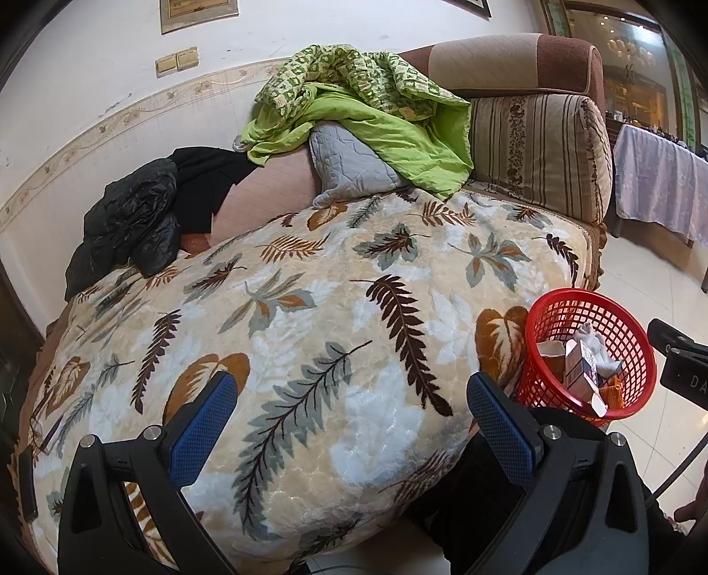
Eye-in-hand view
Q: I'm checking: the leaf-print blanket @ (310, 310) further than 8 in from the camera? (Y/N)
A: Y
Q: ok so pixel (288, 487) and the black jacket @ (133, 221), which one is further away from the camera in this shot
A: The black jacket @ (133, 221)
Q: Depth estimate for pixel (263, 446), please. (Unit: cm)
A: 21.7 cm
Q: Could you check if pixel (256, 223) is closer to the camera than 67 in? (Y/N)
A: Y
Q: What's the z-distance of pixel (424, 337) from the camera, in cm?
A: 30.1 cm
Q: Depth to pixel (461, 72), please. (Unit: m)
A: 0.608 m
